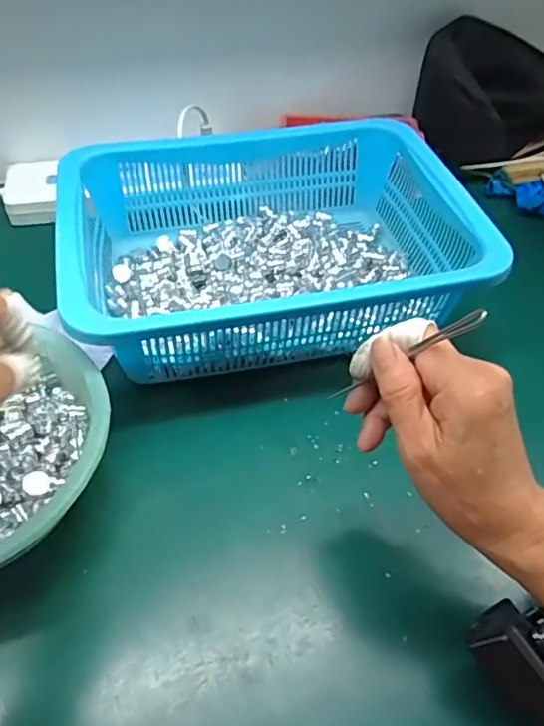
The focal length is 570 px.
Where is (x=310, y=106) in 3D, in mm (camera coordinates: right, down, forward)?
(46, -306, 684)

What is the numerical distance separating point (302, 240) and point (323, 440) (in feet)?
0.654

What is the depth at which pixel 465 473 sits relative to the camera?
253 mm

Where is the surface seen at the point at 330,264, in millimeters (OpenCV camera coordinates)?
(51, -86, 501)

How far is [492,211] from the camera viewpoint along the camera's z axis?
63.3 cm

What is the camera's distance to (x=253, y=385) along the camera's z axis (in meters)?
0.460

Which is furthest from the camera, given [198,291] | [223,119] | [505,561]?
[223,119]

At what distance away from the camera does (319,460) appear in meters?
0.402

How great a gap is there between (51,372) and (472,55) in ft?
1.895

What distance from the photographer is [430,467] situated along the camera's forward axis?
257 mm

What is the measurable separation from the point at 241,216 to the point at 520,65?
383mm

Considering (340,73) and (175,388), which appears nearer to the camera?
(175,388)

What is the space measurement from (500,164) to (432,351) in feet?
1.521

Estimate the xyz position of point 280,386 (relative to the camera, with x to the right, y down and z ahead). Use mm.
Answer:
(7, 19, 457)

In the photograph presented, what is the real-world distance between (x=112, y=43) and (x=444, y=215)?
42.3 cm

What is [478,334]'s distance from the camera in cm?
59.1

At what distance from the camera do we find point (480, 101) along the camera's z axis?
0.587 metres

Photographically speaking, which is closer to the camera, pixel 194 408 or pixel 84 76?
pixel 194 408

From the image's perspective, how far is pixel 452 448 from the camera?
252mm

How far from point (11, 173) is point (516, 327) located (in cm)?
53.2

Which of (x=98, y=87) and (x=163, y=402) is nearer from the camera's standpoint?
(x=163, y=402)

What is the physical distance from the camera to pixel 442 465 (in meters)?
0.254

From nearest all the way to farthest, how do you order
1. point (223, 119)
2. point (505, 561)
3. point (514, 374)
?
point (505, 561)
point (514, 374)
point (223, 119)
